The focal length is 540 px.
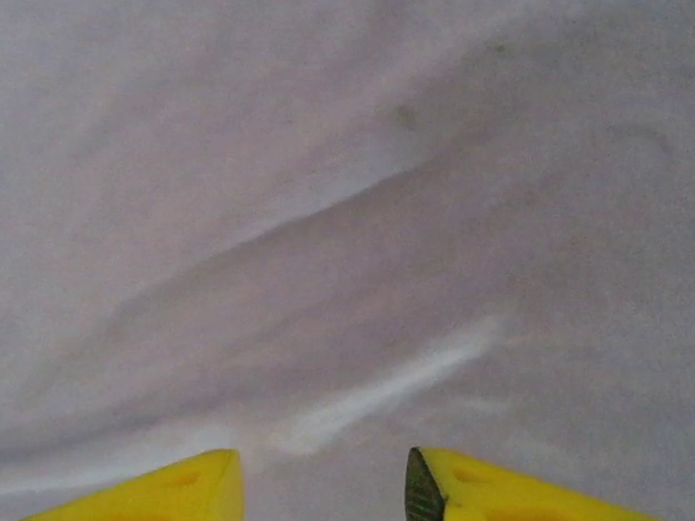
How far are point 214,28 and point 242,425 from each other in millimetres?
106

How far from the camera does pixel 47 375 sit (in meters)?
0.171

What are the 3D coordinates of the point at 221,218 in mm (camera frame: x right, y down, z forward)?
(-33, -11, 140)

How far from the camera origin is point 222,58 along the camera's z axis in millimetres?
130

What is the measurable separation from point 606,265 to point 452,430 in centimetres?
5.4

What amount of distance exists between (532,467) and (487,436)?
0.013m

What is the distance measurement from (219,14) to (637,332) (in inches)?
4.68

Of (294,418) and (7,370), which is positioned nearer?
(294,418)

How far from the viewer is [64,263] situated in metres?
0.158

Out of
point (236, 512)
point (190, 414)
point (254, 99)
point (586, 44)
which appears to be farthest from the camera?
point (190, 414)

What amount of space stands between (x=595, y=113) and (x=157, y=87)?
0.102m

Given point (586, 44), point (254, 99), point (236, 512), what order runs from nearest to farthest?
point (236, 512) → point (586, 44) → point (254, 99)

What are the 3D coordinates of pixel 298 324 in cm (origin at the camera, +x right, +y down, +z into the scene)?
(-1.3, 1.7, 14.1)

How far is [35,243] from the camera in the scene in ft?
0.522

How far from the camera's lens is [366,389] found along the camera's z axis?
14.1 cm

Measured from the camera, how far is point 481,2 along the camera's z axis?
0.112m

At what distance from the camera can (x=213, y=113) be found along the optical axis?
13.4cm

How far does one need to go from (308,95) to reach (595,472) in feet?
0.365

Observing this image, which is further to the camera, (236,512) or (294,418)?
(294,418)

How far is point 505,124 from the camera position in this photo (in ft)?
0.382

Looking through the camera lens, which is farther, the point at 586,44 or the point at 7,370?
the point at 7,370

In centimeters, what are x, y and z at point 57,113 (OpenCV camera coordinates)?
(-8.0, -4.1, 14.6)

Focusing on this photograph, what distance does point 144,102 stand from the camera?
0.452 feet
